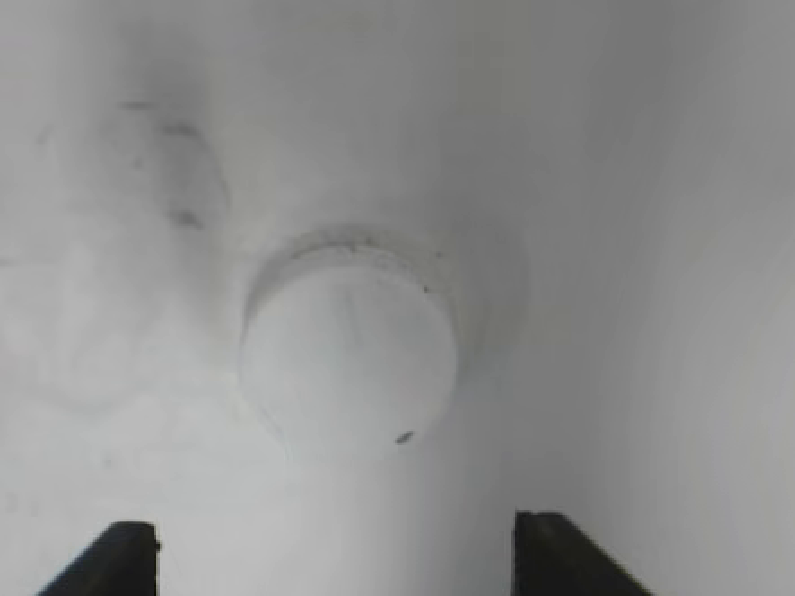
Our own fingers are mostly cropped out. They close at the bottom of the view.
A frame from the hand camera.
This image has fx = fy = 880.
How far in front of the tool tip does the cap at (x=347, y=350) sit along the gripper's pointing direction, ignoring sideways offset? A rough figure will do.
approx. 5 centimetres
